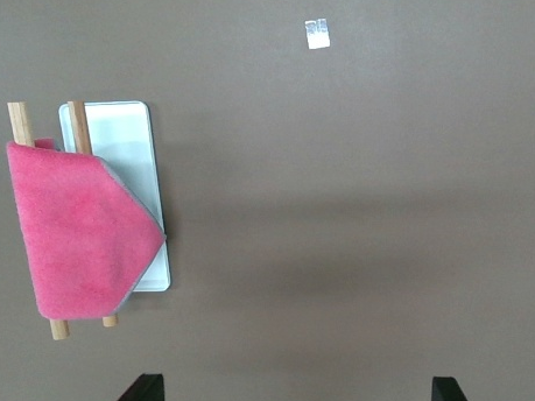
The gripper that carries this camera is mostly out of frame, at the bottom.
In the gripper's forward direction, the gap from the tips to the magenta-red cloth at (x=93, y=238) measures 29.7 centimeters.
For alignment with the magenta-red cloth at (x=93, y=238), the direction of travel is left.
